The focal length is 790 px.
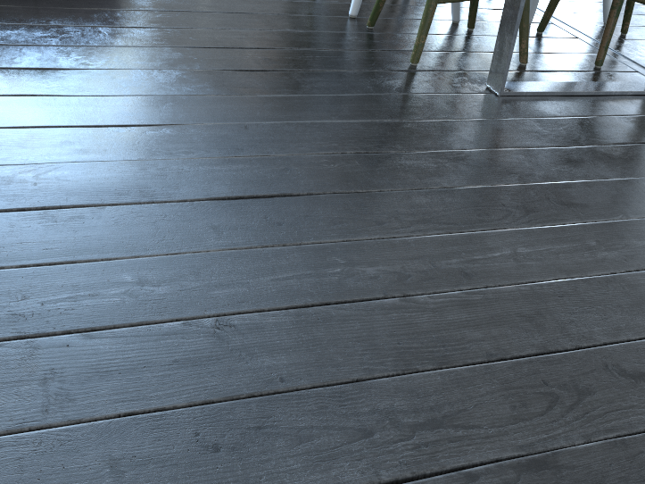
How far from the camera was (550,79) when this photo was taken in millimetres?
2379

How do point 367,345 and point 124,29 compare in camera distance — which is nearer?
point 367,345

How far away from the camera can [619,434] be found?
43.9 inches

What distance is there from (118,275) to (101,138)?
499 millimetres

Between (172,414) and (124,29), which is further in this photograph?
(124,29)

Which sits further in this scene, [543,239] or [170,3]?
[170,3]

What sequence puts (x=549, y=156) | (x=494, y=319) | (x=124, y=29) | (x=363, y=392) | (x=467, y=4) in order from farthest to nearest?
(x=467, y=4) > (x=124, y=29) > (x=549, y=156) > (x=494, y=319) > (x=363, y=392)

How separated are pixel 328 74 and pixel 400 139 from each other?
432 millimetres

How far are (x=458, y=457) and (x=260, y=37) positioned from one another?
1659 millimetres

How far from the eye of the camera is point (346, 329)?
1234mm

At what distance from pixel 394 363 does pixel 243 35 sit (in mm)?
1489

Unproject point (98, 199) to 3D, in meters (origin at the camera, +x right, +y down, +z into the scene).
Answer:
(-0.41, -0.08, 1.46)

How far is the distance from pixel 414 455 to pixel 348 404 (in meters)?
0.12

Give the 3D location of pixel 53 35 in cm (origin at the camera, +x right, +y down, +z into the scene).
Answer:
(-75, -58, 218)

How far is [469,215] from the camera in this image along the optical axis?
158 centimetres

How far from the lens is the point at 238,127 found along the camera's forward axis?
181 cm

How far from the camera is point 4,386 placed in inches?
41.8

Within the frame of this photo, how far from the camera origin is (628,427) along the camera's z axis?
1126 millimetres

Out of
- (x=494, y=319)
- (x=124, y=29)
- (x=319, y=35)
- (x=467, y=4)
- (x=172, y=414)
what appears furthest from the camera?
(x=467, y=4)

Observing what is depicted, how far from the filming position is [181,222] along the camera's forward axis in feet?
4.71

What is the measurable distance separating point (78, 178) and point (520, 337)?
864 mm

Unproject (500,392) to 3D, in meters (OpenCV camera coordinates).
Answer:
(0.26, 0.21, 1.16)

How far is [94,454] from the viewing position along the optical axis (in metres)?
0.99
